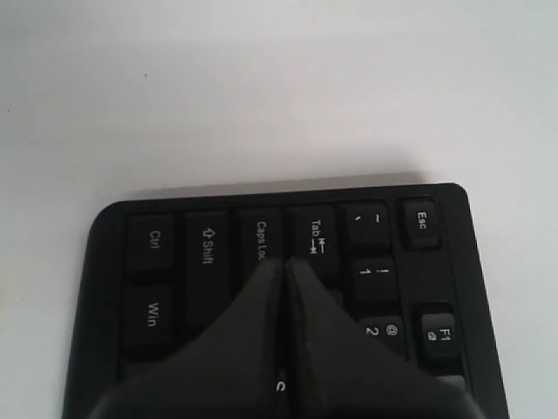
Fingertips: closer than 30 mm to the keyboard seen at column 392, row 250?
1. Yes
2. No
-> 2. No
